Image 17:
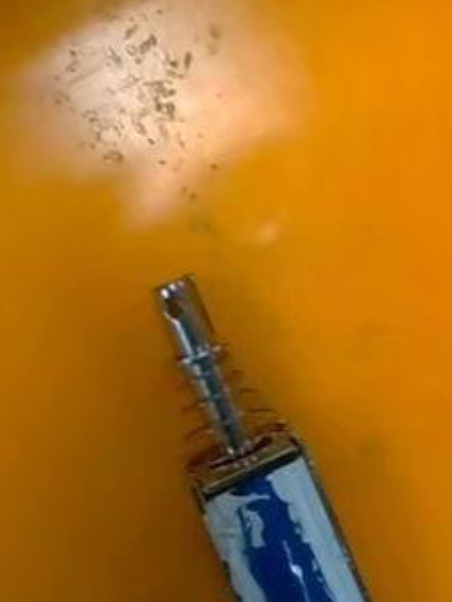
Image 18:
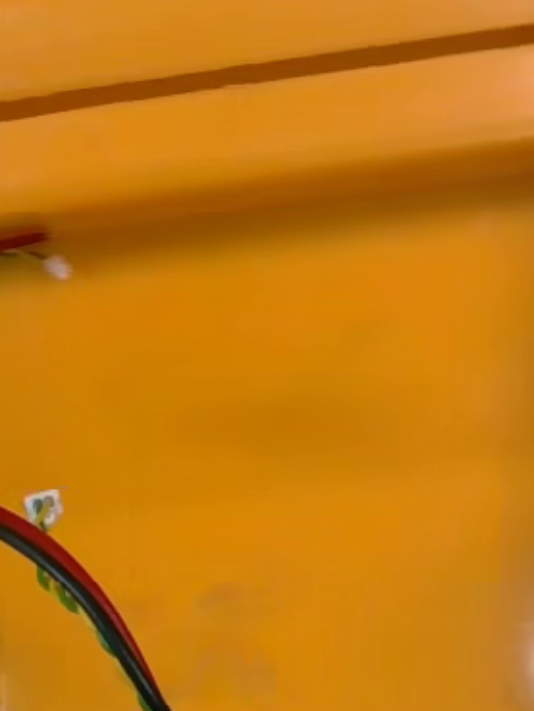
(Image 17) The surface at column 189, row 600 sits 10.9 centimetres from the camera.
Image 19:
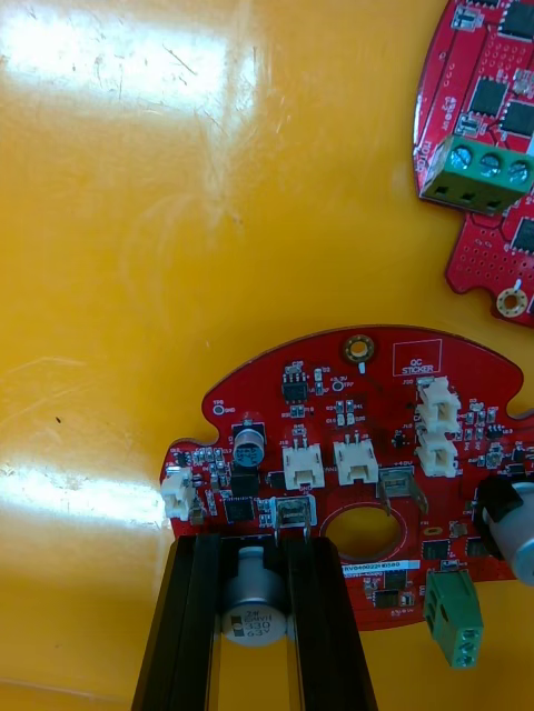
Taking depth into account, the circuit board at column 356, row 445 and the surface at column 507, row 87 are 7.7 centimetres apart.
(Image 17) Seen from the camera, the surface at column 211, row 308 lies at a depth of 10.8 centimetres.
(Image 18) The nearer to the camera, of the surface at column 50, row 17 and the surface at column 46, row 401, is the surface at column 50, row 17.
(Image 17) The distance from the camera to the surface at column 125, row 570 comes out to 10.8 centimetres.
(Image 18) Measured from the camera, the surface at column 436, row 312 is 21.4 centimetres away.
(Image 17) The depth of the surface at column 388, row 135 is 10.9 centimetres.
